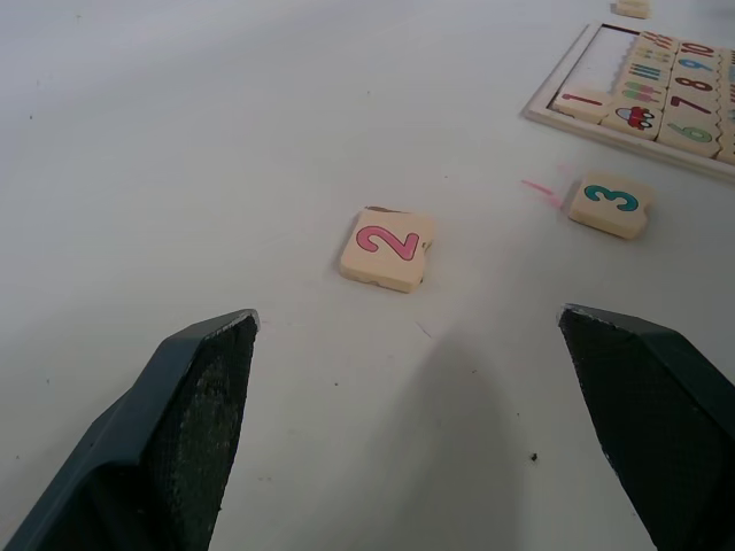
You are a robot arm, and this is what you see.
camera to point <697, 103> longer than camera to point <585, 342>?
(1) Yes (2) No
(1)
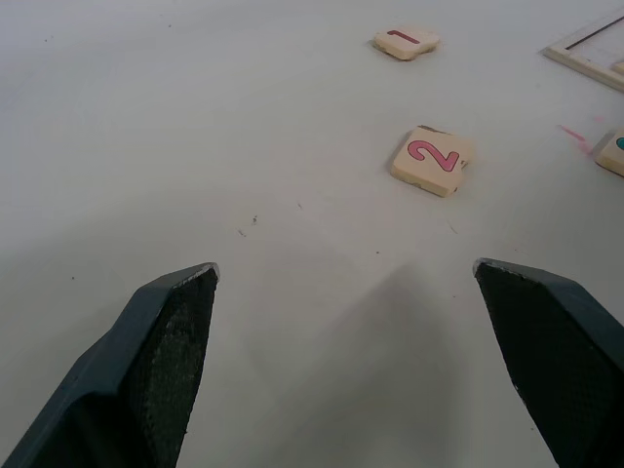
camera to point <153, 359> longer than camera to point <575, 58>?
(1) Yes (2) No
(2)
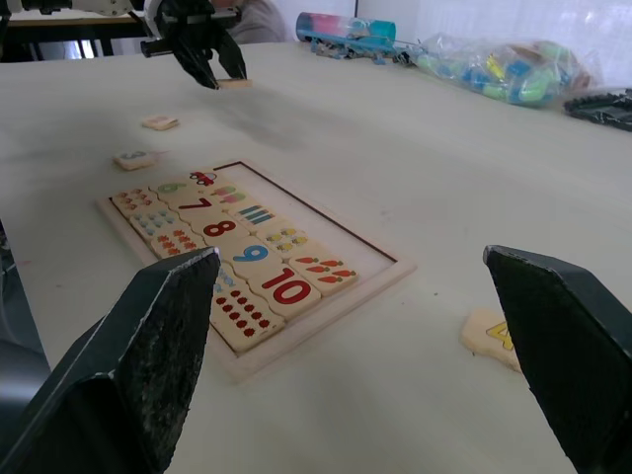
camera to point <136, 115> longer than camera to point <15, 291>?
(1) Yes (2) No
(1)
